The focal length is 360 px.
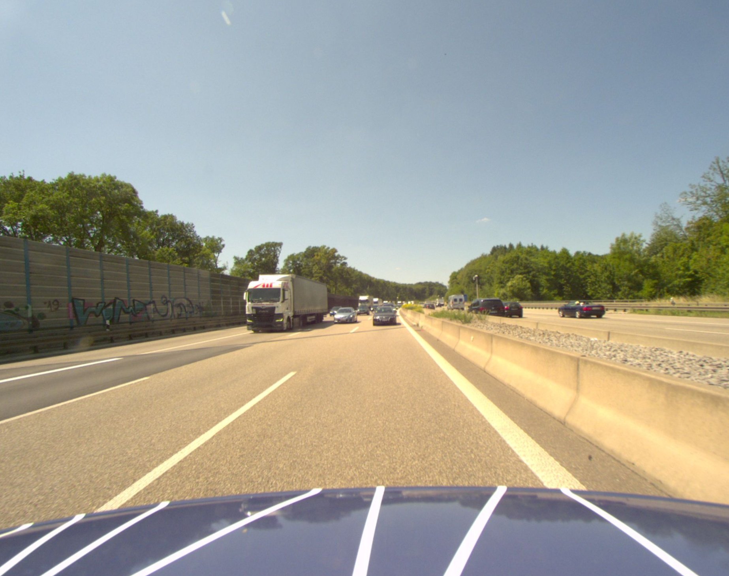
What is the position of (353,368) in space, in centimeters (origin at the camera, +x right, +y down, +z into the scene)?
(-28, 216, 957)

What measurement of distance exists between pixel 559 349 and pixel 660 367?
1.90 m

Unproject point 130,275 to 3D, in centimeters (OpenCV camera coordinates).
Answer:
(-1416, -68, 2267)

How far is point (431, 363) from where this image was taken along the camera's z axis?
374 inches

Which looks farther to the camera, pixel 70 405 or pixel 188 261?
pixel 188 261

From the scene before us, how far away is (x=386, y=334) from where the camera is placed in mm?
19722

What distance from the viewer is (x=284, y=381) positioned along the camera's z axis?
26.7ft

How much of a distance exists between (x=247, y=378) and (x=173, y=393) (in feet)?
5.14

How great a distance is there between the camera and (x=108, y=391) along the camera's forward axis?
7.84 m

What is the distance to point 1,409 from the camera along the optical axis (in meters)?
6.77

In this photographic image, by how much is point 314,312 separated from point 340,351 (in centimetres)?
1986

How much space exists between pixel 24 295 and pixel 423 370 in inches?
700

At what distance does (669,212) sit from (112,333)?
71295mm

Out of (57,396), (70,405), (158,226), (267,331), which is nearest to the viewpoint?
(70,405)

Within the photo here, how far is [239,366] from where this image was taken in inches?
415

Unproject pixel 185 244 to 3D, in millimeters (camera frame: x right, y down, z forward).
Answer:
(-31174, -7474, 65141)

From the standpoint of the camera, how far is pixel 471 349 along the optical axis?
368 inches

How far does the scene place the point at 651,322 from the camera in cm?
1921

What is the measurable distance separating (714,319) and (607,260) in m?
26.0

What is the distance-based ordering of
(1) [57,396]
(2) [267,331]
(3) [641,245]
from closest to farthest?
(1) [57,396]
(2) [267,331]
(3) [641,245]

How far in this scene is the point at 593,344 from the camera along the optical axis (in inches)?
295

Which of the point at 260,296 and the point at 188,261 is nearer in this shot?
the point at 260,296

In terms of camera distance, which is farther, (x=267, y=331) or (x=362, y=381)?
(x=267, y=331)
